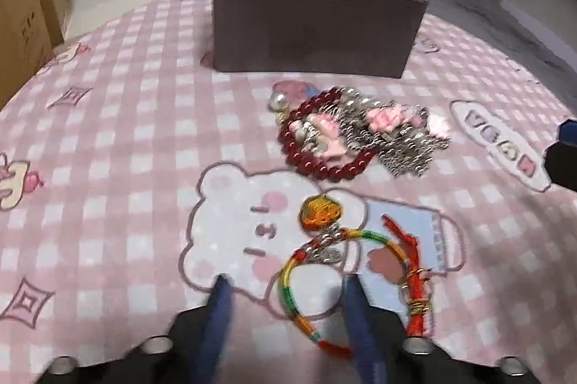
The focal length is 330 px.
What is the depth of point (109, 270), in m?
0.123
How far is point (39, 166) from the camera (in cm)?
14.9
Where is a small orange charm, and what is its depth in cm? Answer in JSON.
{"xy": [320, 213], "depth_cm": 14.7}
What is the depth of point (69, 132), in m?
0.166
